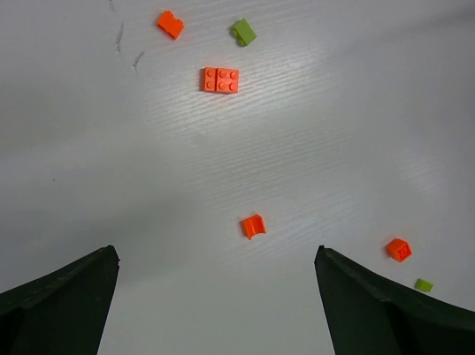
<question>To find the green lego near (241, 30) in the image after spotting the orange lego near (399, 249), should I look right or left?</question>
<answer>Left</answer>
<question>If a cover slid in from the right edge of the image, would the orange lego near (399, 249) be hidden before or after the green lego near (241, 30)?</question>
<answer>Before</answer>
